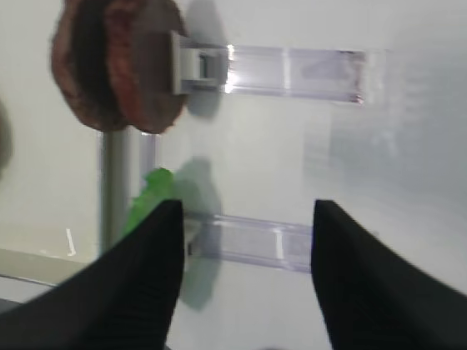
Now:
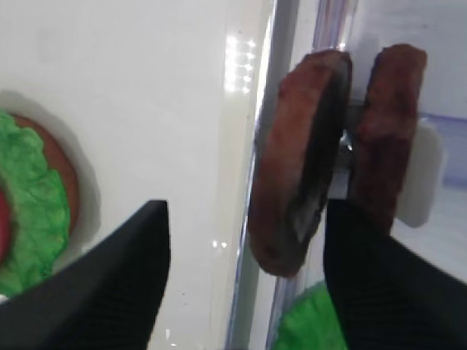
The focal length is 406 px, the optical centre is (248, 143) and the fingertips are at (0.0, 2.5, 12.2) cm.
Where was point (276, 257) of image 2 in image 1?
[72, 98]
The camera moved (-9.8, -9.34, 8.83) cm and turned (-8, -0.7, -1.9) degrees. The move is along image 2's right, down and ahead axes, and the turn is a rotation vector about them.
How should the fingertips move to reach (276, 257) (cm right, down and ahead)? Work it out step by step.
Same point in image 1: (72, 98)
Lens distortion: small
Corrected for the turn = (72, 98) rotated by (8, 0.7, 1.9) degrees = (76, 34)
Disparity in y = 34 - 257 = -223 px
Pixels from centre = 34 - 143 = -109 px
Depth = (focal length * move down - pixels from centre * move ahead) / disparity = (406 * (-9.34) - (-109) * 8.83) / (-223) = (-3792.04 - (-962.47)) / (-223) = -2829.57 / (-223) = 12.7 cm
Right of the camera = (x - centre x) * depth / focal length = (276 - 248) * 12.7 / 406 = 0.9 cm
Down from the camera = (y - centre y) * depth / focal length = (257 - 143) * 12.7 / 406 = 3.6 cm
From the fingertips = (right, down, depth) - fingertips = (0.9, 3.6, 12.7) - (0.0, 2.5, 12.2) = (0.9, 1.1, 0.5) cm
Between the fingers? maybe
